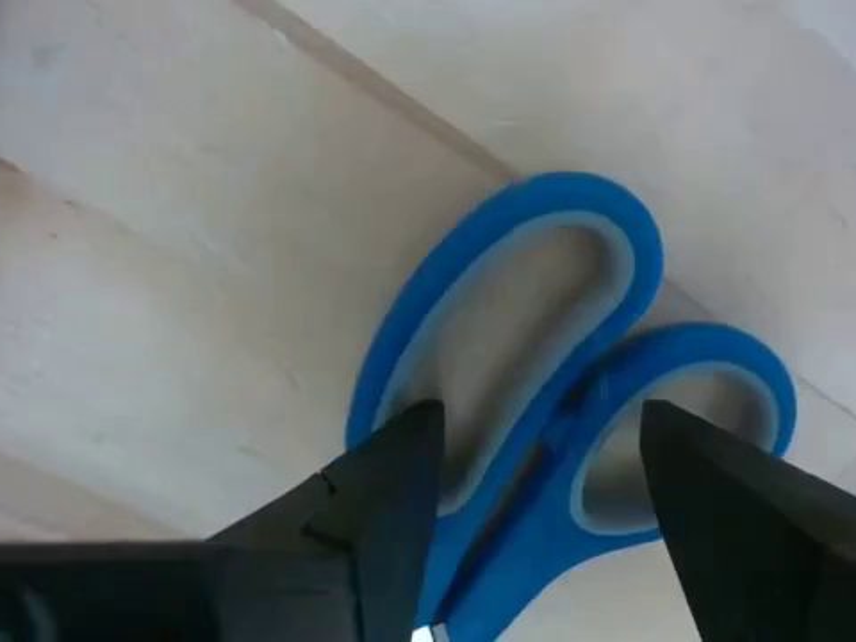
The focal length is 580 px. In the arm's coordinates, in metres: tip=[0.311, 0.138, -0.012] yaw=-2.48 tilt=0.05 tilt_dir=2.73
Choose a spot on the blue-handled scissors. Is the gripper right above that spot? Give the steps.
Blue-handled scissors: pixel (539, 411)
Spot straight below the gripper: (540, 422)
Offset right in the image ≈ -0.001 m
Offset up in the image ≈ 0.005 m
Image right, in the arm's axes = (cos(yaw), sin(yaw)) = (cos(-2.48), sin(-2.48)) = (-0.789, -0.614)
Image up, in the arm's axes = (-sin(yaw), cos(yaw)) = (0.614, -0.789)
Move = offset right · image right + offset up · image up = -0.001 · (-0.789, -0.614) + 0.005 · (0.614, -0.789) = (0.004, -0.003) m
Target = tip + move = (0.311, 0.138) + (0.004, -0.003) = (0.315, 0.135) m
Distance to move = √(0.004² + (-0.003)²) = 0.005 m
Lined up (within 0.02 m)? 0.005 < 0.02, so yes
